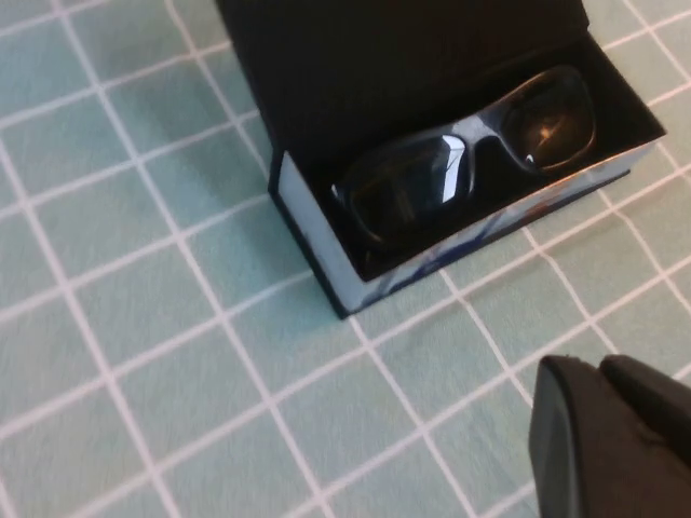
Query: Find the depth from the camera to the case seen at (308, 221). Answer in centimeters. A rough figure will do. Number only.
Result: 27
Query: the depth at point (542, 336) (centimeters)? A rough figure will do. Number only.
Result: 29
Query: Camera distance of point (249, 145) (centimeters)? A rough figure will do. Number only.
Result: 31
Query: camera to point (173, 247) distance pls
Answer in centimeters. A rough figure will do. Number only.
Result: 28
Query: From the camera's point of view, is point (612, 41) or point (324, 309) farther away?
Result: point (612, 41)
